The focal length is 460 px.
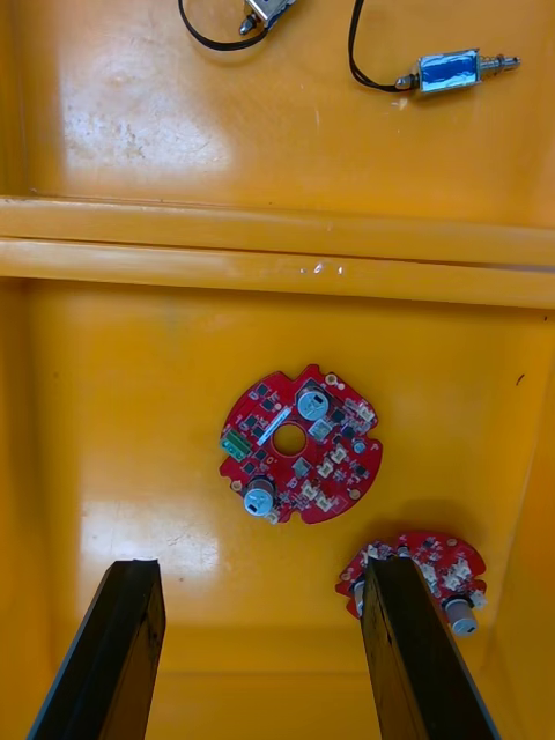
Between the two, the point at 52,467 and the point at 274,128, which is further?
the point at 52,467

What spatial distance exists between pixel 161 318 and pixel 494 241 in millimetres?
166

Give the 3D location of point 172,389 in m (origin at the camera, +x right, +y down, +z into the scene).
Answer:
(-0.054, 0.017, 0.260)

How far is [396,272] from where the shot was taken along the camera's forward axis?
185mm

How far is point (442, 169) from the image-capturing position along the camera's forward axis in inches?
9.34

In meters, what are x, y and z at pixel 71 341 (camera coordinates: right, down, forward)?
(-0.108, -0.009, 0.251)

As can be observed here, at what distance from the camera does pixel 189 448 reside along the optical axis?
0.270 m

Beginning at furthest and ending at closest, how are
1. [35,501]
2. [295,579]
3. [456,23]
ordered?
[295,579]
[35,501]
[456,23]

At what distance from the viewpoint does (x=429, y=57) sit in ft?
0.695

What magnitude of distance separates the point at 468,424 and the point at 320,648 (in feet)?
0.604

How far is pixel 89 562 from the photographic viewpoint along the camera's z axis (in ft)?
0.943

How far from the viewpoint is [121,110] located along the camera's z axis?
0.224 metres

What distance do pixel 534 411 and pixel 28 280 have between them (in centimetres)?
30.1

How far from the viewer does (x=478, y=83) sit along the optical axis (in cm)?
21.7

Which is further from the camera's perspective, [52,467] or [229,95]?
[52,467]

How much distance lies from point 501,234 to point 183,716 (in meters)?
0.342

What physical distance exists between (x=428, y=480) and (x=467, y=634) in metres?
0.100

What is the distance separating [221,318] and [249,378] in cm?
3.8

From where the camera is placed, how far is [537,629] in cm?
27.3

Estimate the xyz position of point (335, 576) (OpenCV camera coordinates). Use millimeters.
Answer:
(45, 142, 295)

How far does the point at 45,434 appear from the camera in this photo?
0.869 feet

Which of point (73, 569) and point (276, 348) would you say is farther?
point (73, 569)

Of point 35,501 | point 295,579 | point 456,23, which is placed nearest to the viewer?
point 456,23
